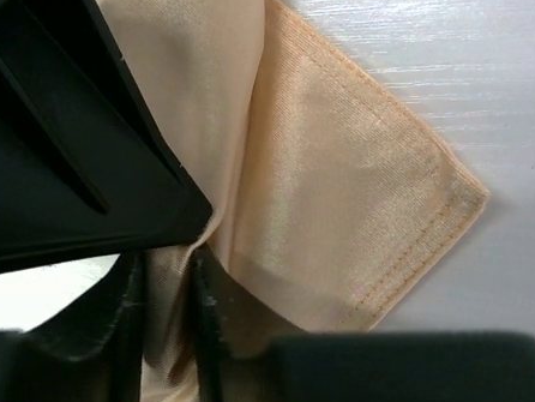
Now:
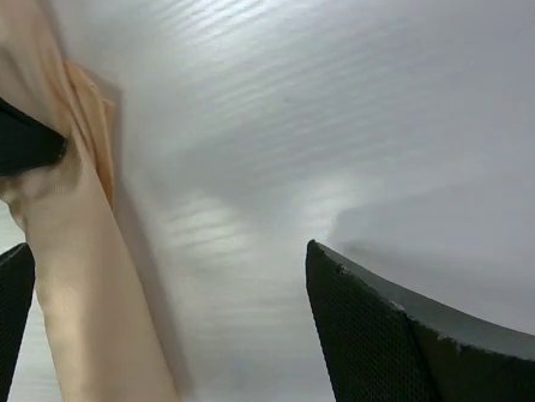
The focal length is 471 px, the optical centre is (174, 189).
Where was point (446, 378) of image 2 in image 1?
on the gripper
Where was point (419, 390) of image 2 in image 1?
on the gripper
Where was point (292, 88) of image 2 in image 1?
out of view
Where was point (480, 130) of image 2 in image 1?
out of view
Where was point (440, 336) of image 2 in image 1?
on the gripper
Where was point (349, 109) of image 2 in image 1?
out of view
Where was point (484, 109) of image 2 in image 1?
out of view
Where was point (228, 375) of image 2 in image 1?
out of view
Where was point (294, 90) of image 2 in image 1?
out of view
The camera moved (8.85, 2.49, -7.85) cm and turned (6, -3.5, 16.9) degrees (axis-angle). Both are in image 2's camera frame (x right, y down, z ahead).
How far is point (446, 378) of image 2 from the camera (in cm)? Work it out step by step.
Match in image 1: it moves with the camera, so can't triangulate
Depth ~ 7.3 cm
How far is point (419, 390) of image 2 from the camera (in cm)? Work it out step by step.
Match in image 1: it moves with the camera, so can't triangulate
Depth ~ 8.2 cm
